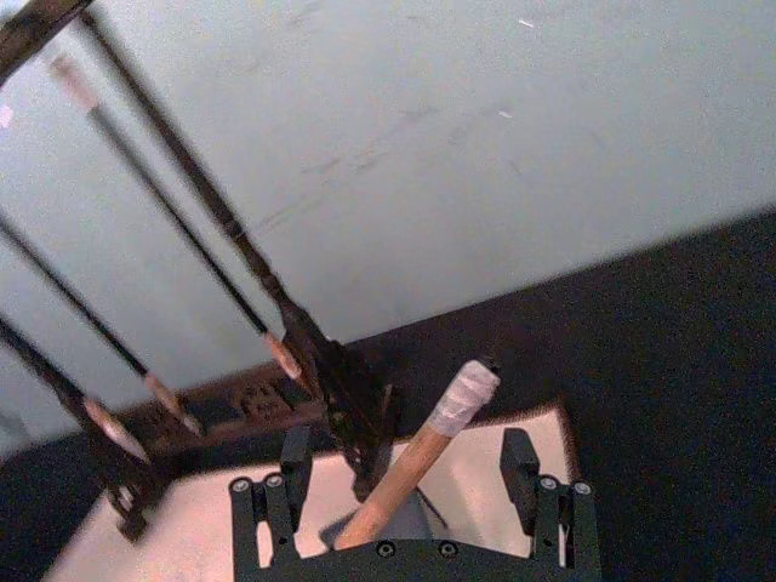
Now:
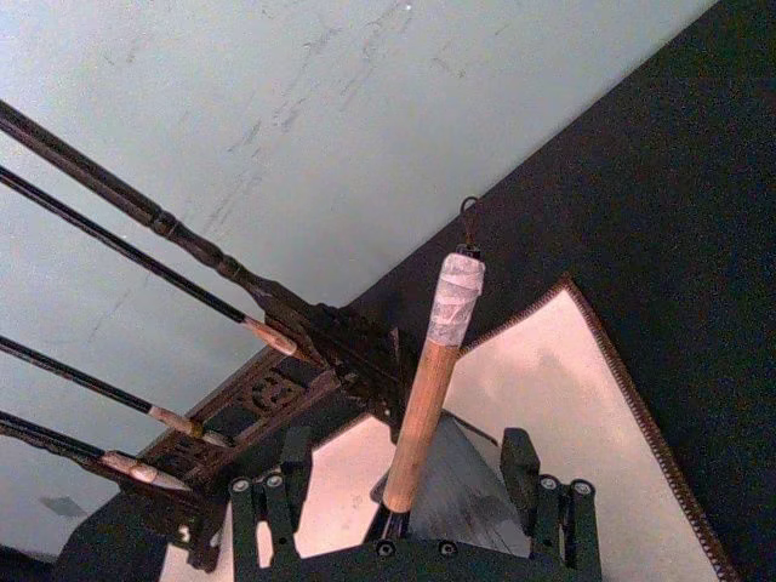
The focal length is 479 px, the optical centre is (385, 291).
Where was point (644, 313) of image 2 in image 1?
[618, 460]
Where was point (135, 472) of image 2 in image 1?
[105, 424]
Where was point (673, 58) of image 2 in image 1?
[717, 240]
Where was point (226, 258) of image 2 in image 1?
[271, 277]
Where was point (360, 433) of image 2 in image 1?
[326, 468]
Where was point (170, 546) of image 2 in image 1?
[103, 504]
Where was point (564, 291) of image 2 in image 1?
[554, 412]
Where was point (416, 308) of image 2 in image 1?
[415, 371]
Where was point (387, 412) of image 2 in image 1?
[358, 460]
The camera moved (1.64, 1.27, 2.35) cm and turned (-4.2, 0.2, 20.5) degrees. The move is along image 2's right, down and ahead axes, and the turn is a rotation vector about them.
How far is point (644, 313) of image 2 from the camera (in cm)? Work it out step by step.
Match in image 1: (618, 460)
Lens distortion: small
Corrected for the turn = (618, 460) rotated by (4.2, -0.2, -20.5) degrees = (650, 333)
Disparity in y = 333 − 313 = 20 px
Pixels from centre = 333 − 291 = 42 px
Depth = (focal length × move down − pixels from centre × move ahead) / disparity = (479 × 1.27 − 42 × 2.35) / 20 = (608.33 − 98.7) / 20 = 509.63 / 20 = 25.5 cm
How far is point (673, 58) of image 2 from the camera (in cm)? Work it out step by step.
Match in image 1: (717, 240)
Lens distortion: small
Corrected for the turn = (717, 240) rotated by (4.2, -0.2, -20.5) degrees = (675, 90)
Disparity in y = 90 − 58 = 32 px
Pixels from centre = 90 − 291 = -201 px
Depth = (focal length × move down − pixels from centre × move ahead) / disparity = (479 × 1.27 − (-201) × 2.35) / 32 = (608.33 − (-472.35)) / 32 = 1080.68 / 32 = 33.8 cm
